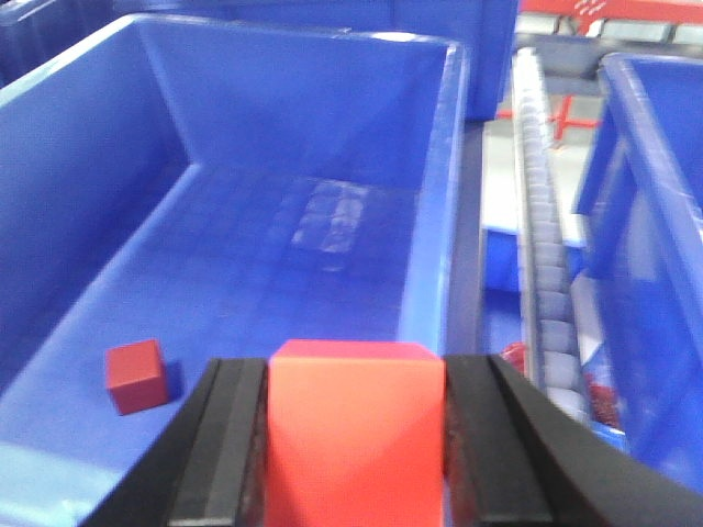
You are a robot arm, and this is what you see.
[request] Give a pixel on a red cube, and its distance along the optical axis in centimetres.
[reply] (357, 423), 9.9 centimetres
[request] Locate a roller track and estimate the distance from the camera (centimetres).
[reply] (543, 231), 59.3 centimetres
[request] Where in the image do you see a crate, and how far from the camera (in centimetres)?
[reply] (253, 199), 60.6 centimetres
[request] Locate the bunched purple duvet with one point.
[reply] no bunched purple duvet visible
